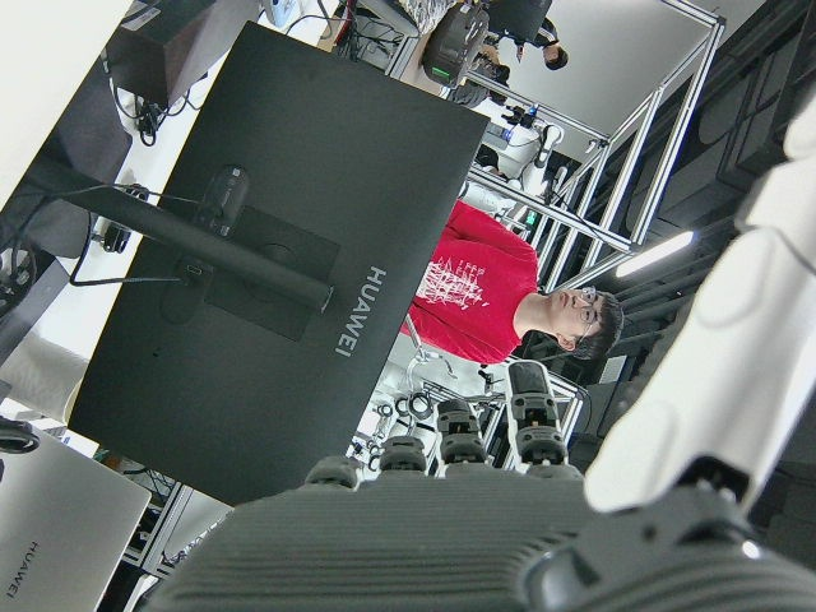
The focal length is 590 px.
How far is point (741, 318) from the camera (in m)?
0.09
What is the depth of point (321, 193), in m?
0.67
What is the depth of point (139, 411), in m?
0.68
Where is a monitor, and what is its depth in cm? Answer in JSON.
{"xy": [225, 385], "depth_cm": 67.2}
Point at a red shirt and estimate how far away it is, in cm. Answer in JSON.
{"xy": [482, 268], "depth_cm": 187.2}
